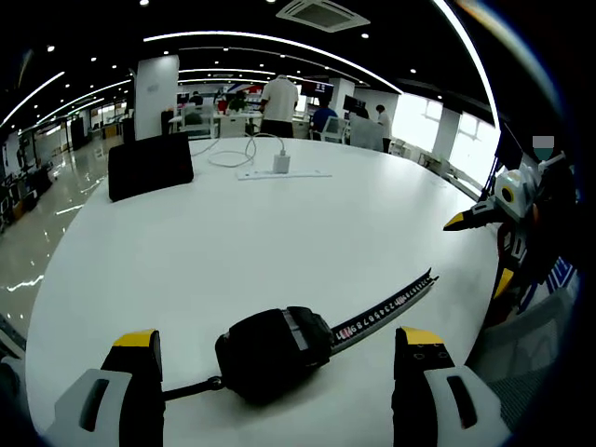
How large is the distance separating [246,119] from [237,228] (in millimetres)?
3193

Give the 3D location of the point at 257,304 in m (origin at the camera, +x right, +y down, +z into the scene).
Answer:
(-0.033, 0.077, 0.210)

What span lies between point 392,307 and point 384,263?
97 millimetres

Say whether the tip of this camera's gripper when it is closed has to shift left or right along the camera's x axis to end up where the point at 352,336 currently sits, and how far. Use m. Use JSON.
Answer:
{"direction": "right", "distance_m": 0.065}

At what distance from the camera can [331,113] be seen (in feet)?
8.980

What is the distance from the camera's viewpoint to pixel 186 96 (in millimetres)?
4204

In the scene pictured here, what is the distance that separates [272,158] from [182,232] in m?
0.458

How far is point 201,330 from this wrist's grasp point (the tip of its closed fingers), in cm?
11.4

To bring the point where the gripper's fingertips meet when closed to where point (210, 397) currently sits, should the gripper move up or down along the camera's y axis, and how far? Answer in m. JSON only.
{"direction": "down", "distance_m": 0.083}

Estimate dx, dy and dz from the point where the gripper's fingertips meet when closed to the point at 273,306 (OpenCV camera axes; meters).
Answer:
(-0.019, 0.021, 0.095)

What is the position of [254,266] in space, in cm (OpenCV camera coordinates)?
(-4.2, 4.0, 25.5)

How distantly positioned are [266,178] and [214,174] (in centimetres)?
14.1

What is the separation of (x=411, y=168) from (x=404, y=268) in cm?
118.3

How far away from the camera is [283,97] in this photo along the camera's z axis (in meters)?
2.342

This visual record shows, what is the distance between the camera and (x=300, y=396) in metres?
0.135

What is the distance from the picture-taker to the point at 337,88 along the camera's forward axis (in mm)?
4430

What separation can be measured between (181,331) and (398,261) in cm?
33.7

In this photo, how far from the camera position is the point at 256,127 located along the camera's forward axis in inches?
120.14

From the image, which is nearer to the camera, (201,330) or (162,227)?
(201,330)

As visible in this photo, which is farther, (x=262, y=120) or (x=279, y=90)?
(x=262, y=120)

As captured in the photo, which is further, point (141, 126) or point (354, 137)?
point (141, 126)

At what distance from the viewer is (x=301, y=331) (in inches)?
4.25

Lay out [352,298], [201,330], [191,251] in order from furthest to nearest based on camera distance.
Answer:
[191,251]
[352,298]
[201,330]

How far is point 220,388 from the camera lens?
129 mm

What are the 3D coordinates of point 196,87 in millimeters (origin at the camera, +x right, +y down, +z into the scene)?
(-2892, -4790, 4527)

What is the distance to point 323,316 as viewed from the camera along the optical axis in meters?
0.208

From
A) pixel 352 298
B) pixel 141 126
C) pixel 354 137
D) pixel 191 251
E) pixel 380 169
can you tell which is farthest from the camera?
pixel 141 126
